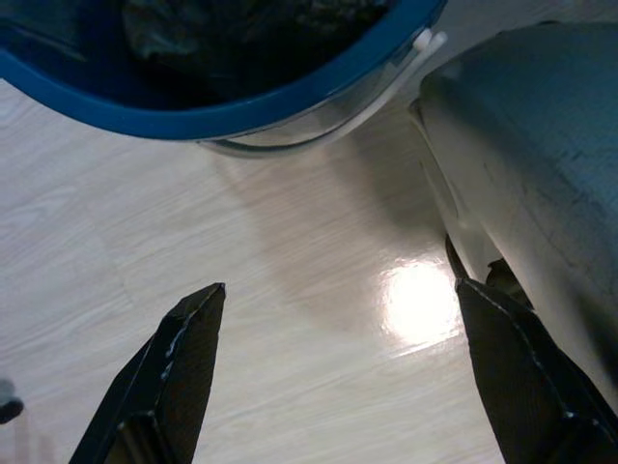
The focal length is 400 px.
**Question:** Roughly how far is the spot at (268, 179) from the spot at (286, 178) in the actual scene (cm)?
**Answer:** The real-world distance between the spot at (268, 179) and the spot at (286, 178) is approximately 2.2cm.

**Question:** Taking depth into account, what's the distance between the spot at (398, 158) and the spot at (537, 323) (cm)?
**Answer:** From the spot at (398, 158) to the spot at (537, 323) it is 39.5cm.

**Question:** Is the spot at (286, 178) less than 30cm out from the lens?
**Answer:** No.

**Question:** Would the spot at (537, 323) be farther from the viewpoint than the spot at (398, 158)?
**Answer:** No.

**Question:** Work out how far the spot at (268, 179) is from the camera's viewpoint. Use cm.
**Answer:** The camera's distance to the spot at (268, 179) comes out to 48.5cm.

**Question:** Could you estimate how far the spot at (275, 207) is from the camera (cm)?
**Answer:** Relative to the camera, the spot at (275, 207) sits at a depth of 48.8cm.

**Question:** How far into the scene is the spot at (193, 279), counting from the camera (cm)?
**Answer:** The scene depth at the spot at (193, 279) is 51.0cm.

